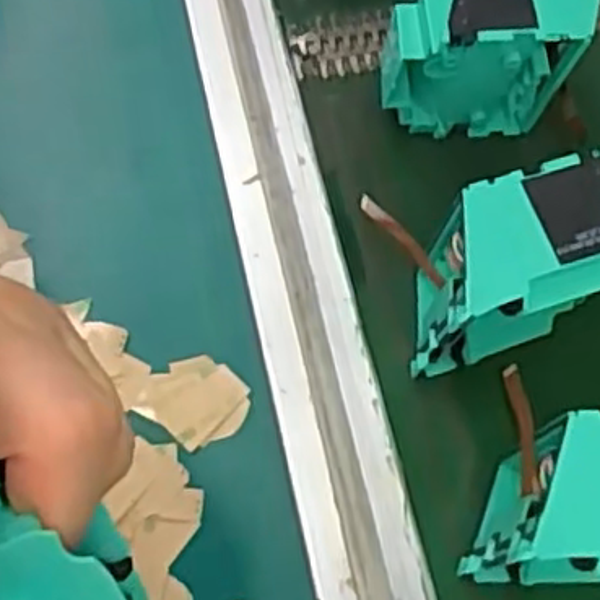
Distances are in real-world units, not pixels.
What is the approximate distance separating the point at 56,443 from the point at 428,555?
199mm

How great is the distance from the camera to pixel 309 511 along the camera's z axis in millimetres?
333

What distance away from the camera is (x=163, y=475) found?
329 mm

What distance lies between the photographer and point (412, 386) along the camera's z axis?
1.148 ft

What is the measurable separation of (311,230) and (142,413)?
9.2 cm

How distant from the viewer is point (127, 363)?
33.9cm

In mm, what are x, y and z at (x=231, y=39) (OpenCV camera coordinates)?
(-29, -110, 385)

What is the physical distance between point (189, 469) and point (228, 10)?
0.622 ft

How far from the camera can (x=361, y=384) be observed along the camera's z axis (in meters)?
0.35

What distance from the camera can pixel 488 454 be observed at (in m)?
0.34

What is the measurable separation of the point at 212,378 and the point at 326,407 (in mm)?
42

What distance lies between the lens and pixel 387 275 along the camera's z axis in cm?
35.5

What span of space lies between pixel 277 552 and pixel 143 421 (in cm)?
6.2

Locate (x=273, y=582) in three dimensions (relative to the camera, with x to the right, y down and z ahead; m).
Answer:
(-0.009, 0.090, 0.323)

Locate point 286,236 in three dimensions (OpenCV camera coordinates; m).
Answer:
(-0.005, -0.025, 0.358)

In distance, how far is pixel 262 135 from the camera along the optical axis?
37.2 centimetres

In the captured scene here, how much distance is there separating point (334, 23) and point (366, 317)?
12.9cm

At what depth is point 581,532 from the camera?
26.6 cm
